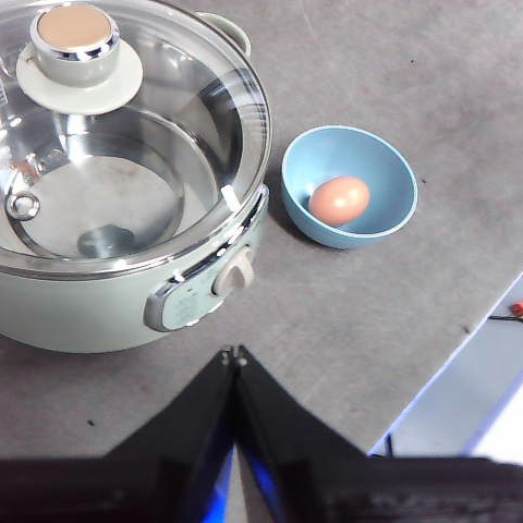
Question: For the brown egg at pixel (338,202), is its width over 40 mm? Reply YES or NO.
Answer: YES

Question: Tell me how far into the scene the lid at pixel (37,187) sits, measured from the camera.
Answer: ~40 cm

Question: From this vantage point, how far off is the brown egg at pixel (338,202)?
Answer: ~42 cm

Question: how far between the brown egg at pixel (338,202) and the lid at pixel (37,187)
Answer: ~25 cm

